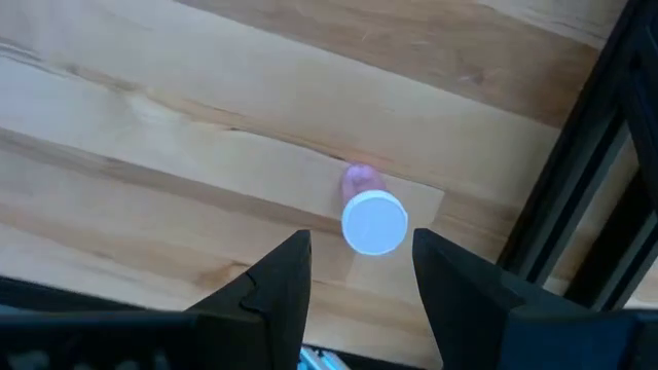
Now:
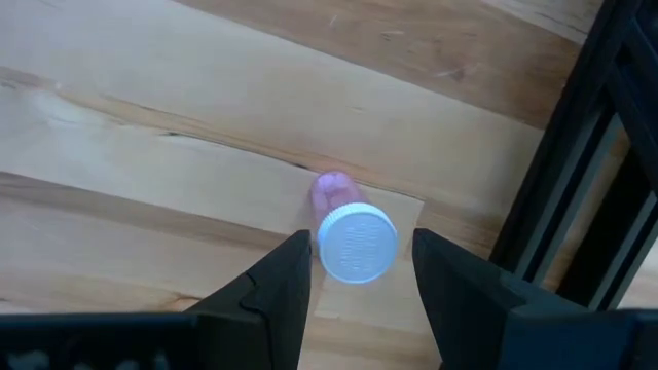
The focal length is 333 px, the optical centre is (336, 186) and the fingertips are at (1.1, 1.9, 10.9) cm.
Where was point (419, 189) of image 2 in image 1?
[441, 180]
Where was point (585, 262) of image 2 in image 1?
[598, 256]
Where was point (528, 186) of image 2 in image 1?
[543, 181]
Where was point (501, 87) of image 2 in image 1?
[520, 90]
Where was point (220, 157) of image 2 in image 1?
[270, 149]
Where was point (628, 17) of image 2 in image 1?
[643, 26]
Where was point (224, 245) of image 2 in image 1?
[270, 221]
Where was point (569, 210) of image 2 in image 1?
[578, 206]
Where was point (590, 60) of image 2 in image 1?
[606, 66]
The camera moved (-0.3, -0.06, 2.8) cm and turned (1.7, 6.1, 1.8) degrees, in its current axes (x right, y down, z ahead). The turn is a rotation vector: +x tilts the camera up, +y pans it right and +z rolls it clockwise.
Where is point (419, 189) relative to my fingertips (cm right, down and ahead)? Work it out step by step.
Same point in image 1: (441, 180)
Lens distortion: small
Corrected for the turn = (441, 180) rotated by (-1.7, -6.1, -1.8) degrees = (403, 187)
Disparity in x = 403 - 419 = -16 px
Pixels from centre = 403 - 336 = 67 px
Depth = (focal length × move right - pixels from centre × move ahead) / disparity = (333 × (-0.3) - 67 × 2.8) / (-16) = (-99.9 - 187.6) / (-16) = -287.5 / (-16) = 18.0 cm
Right of the camera = (x - centre x) × depth / focal length = (419 - 336) × 18.0 / 333 = 4.5 cm
Down from the camera = (y - centre y) × depth / focal length = (189 - 186) × 18.0 / 333 = 0.2 cm
Offset = (right, down, depth) - fingertips = (4.5, 0.2, 18.0) - (1.1, 1.9, 10.9) = (3.4, -1.7, 7.1) cm
Would the fingertips close on that exact spot? no
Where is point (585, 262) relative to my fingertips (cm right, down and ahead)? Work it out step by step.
Same point in image 1: (598, 256)
Lens distortion: small
Corrected for the turn = (598, 256) rotated by (-1.7, -6.1, -1.8) degrees = (548, 254)
Disparity in x = 548 - 585 = -37 px
Pixels from centre = 548 - 336 = 212 px
Depth = (focal length × move right - pixels from centre × move ahead) / disparity = (333 × (-0.3) - 212 × 2.8) / (-37) = (-99.9 - 593.6) / (-37) = -693.5 / (-37) = 18.7 cm
Right of the camera ≈ 14.2 cm
Down from the camera ≈ 4.4 cm
Offset = (right, down, depth) - fingertips = (14.2, 4.4, 18.7) - (1.1, 1.9, 10.9) = (13.1, 2.5, 7.8) cm
Would the fingertips close on that exact spot? no
